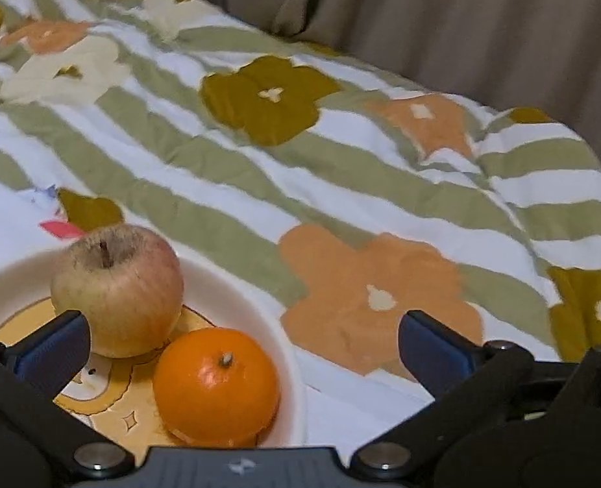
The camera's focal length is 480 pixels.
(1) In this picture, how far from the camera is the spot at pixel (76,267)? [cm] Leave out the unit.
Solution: 22.5
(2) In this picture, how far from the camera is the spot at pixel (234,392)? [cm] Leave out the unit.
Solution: 21.1
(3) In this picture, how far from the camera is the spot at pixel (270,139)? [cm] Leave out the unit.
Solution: 78.4
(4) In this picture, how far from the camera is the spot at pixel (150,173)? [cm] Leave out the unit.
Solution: 69.5
